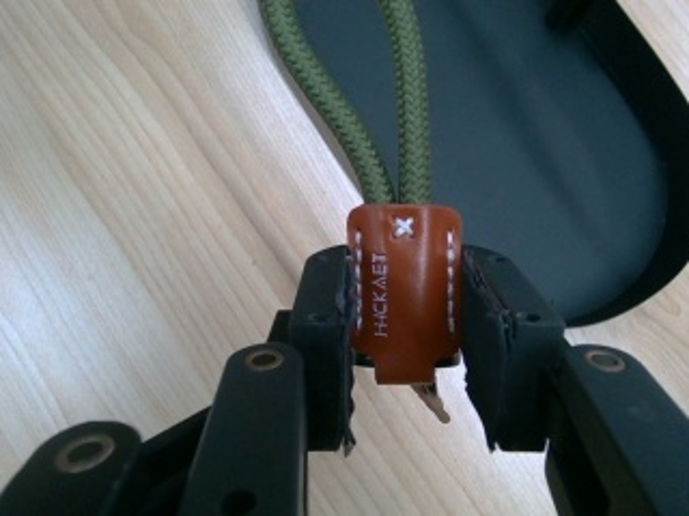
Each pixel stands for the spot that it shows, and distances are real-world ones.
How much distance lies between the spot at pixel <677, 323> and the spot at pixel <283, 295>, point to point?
8.3 inches
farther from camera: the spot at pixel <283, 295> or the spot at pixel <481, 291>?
the spot at pixel <283, 295>
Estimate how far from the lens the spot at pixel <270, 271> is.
9.7 inches
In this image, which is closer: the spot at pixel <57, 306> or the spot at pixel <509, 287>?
the spot at pixel <509, 287>
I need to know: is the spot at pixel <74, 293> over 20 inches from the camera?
no
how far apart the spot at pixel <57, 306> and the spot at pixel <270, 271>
4.3 inches
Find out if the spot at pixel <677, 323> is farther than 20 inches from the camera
no
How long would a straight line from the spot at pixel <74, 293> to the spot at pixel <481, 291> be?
9.1 inches
